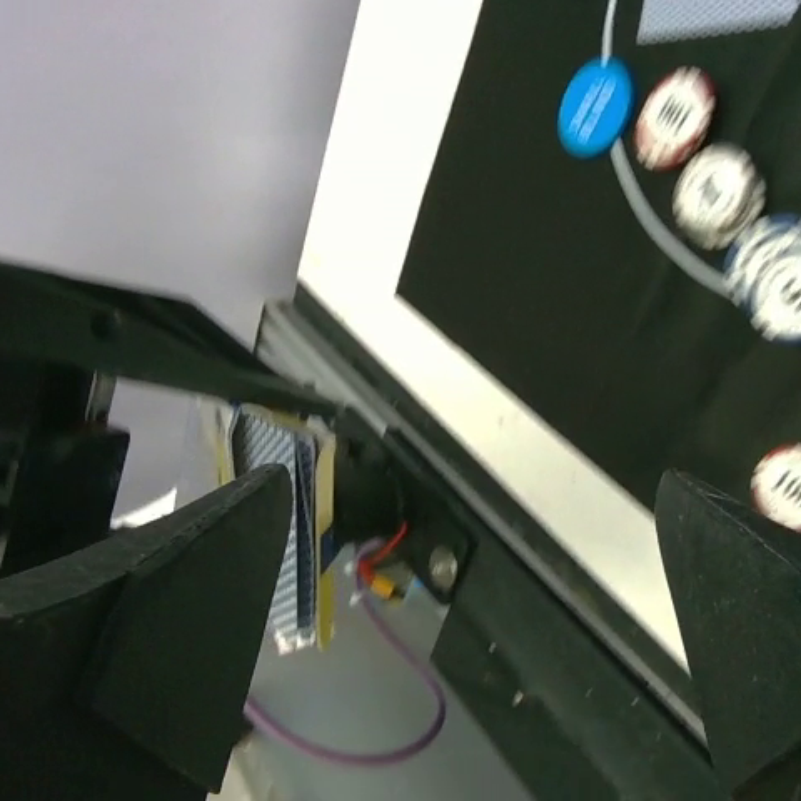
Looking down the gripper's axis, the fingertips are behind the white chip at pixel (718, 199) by 19.6 centimeters.
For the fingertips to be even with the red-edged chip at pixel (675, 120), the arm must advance 24.3 centimeters.
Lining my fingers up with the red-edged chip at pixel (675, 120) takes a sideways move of 9.9 centimeters right.
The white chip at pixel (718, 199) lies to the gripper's right.
